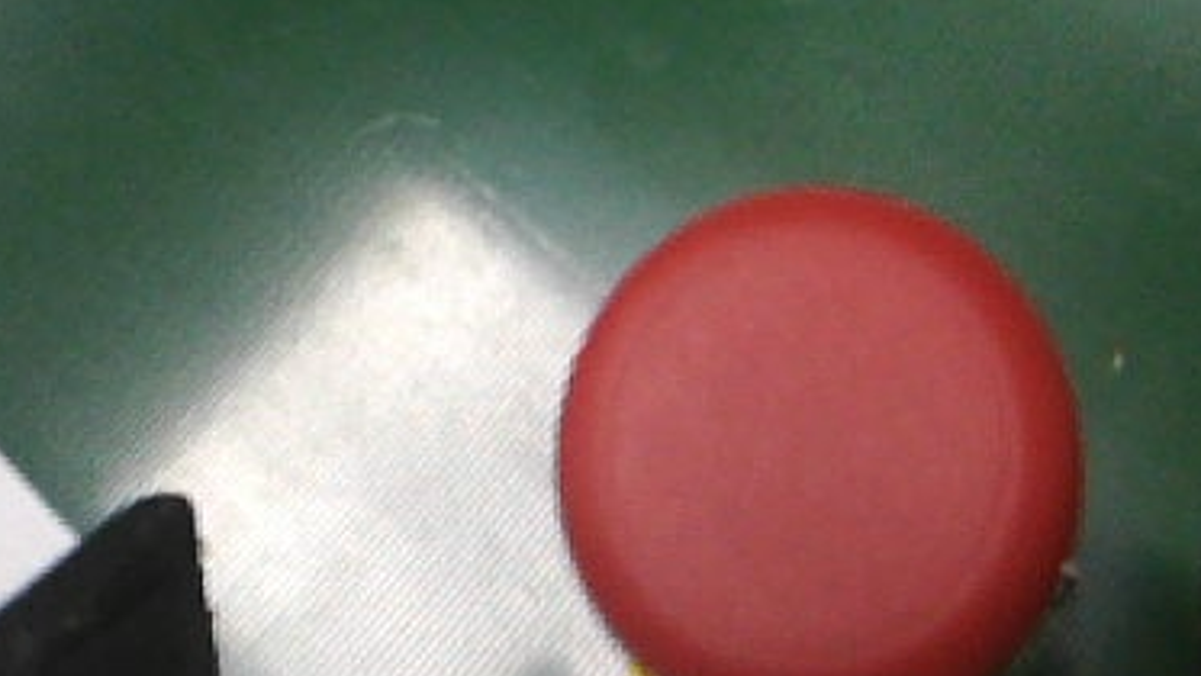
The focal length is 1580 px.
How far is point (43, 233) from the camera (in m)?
0.21
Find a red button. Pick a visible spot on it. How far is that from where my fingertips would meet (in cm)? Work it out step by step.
Where the fingertips would meet: at (732, 597), depth: about 11.7 cm
Red button: at (819, 439), depth: about 9.3 cm
Ahead = object depth - fingertip depth = 9.3 - 11.7 = -2.4 cm
Right of the fingertips: about 0.5 cm
Down from the fingertips: about -1.6 cm
Straight-line distance = sqrt(ahead^2 + right^2 + down^2) = sqrt((-2.4)^2 + 0.5^2 + (-1.6)^2) = 2.9 cm
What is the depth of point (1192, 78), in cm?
19.4
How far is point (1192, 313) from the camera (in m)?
0.18
